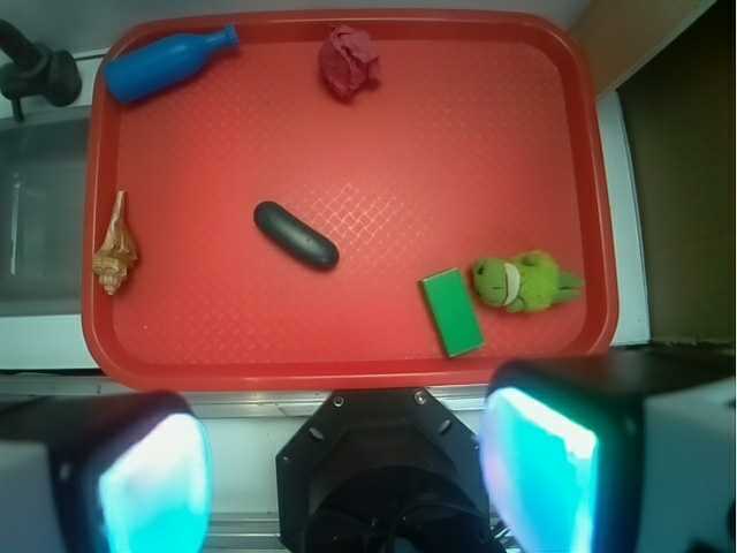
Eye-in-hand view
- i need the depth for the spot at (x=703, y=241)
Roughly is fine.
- approximately 24 cm
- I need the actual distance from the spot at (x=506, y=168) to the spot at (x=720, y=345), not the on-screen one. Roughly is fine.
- approximately 20 cm
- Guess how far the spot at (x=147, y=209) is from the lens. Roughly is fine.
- approximately 29 cm
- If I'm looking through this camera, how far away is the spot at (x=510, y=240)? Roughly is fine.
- approximately 30 cm
